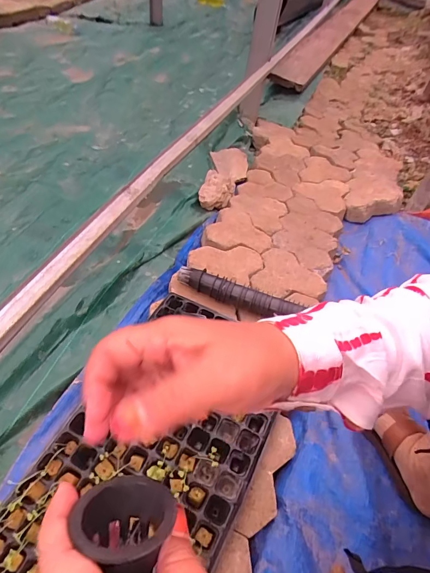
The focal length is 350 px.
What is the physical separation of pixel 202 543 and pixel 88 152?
109.4 cm

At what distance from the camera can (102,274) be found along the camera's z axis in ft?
2.437

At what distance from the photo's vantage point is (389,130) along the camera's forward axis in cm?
153.9

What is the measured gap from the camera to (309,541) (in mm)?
514

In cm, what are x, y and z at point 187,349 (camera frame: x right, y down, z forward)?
(-1.5, 3.4, 19.2)

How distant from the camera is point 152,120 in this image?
4.180 feet

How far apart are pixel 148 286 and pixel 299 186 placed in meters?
0.636

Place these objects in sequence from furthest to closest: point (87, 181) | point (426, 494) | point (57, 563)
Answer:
point (87, 181) → point (426, 494) → point (57, 563)

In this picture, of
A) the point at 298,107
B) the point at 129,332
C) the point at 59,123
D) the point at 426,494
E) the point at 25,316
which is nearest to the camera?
the point at 129,332

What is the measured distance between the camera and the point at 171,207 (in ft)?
3.134

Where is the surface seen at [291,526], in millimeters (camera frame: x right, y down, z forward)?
(112, 349, 514)

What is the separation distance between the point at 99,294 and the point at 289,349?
571 mm

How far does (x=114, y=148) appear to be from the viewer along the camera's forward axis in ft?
3.794

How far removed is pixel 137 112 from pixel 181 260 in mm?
756

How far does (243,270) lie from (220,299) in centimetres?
12.4

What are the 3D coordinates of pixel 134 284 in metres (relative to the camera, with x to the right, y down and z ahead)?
(-0.177, -0.004, 0.778)

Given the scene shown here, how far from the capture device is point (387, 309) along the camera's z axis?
26.2cm

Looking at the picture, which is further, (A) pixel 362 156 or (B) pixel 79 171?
(A) pixel 362 156

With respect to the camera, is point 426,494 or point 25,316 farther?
point 426,494

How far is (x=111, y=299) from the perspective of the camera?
741mm

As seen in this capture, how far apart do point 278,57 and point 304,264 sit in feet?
3.437

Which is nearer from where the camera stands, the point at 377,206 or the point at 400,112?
the point at 377,206

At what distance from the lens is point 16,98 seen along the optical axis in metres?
1.313
